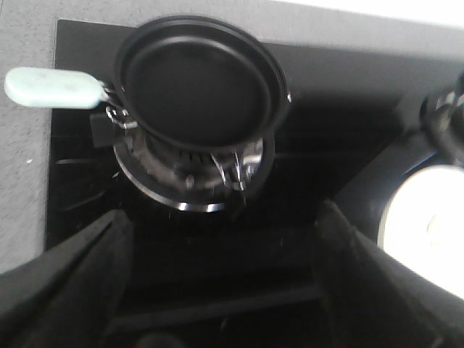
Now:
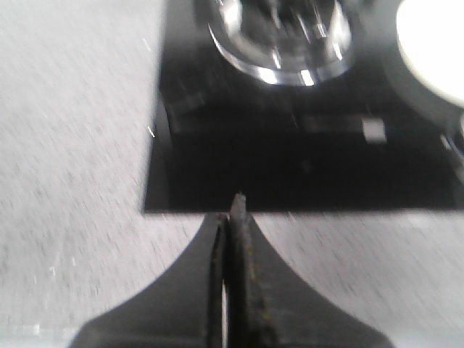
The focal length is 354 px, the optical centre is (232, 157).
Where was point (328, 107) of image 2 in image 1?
[241, 237]
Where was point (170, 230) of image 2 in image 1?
out of view
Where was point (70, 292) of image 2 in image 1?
out of view
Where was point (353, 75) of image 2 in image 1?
[263, 191]
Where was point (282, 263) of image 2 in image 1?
on the gripper
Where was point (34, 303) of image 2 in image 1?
out of view
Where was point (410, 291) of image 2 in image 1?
out of view
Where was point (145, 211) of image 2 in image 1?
out of view
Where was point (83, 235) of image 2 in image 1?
out of view
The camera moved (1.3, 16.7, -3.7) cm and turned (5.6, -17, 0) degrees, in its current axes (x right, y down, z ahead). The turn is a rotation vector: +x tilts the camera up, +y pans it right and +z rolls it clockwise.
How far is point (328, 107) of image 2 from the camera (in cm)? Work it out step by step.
In image 1: (241, 237)
Lens distortion: small
Without the rotation = (241, 237) rotated by (-5.6, 17, 0) degrees = (352, 280)
Parallax in y = 280 - 107 = 173 px
Pixels from centre = 280 - 157 = 123 px
Depth = (focal length * move down - pixels from centre * move ahead) / parallax = (354 * 16.7 - 123 * (-3.7)) / 173 = (5911.8 - (-455.1)) / 173 = 6366.9 / 173 = 36.8 cm
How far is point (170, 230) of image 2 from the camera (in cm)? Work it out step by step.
In image 1: out of view, so can't triangulate
Estimated depth ~ 29.1 cm
